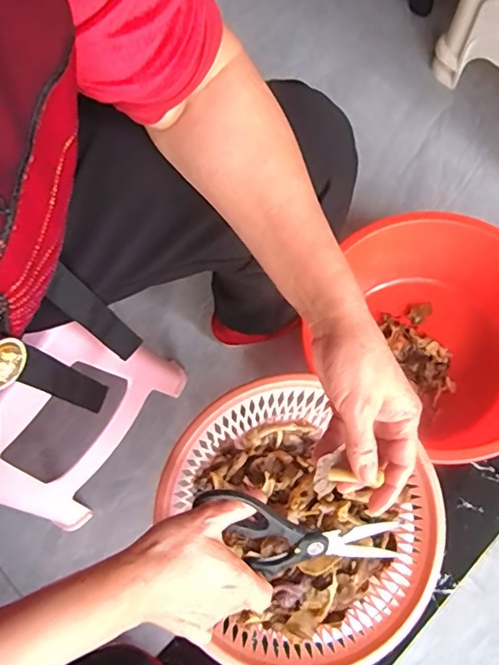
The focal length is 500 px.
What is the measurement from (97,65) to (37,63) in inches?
2.94

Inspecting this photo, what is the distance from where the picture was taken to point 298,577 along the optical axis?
0.49m

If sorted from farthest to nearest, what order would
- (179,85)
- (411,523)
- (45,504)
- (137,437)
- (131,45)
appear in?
(137,437), (45,504), (411,523), (179,85), (131,45)

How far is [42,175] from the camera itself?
0.908ft

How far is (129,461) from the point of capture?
81.5 centimetres

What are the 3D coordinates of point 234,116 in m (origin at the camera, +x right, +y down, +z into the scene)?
(-0.009, -0.150, 0.363)

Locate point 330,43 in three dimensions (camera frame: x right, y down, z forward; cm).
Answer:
(17.5, -61.1, 109.8)

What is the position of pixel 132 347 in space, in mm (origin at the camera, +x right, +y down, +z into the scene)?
(-132, 19, 595)

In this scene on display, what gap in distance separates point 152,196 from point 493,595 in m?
0.69

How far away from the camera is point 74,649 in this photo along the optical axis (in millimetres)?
326

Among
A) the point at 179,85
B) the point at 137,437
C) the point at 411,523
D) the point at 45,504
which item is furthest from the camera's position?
the point at 137,437

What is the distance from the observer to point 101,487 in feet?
2.66

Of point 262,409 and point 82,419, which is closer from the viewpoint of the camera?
point 262,409

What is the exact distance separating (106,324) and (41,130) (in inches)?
11.58

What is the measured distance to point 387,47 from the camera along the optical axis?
3.511 feet

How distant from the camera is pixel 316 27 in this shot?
3.653 ft

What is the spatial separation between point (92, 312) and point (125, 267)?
6.3 centimetres

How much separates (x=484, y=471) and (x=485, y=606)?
0.19 m

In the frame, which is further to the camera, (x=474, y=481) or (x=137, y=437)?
(x=137, y=437)

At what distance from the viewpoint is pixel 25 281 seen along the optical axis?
30.2 centimetres

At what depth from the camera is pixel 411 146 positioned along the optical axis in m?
0.98

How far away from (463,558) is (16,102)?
2.455ft

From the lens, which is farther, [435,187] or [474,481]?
[435,187]
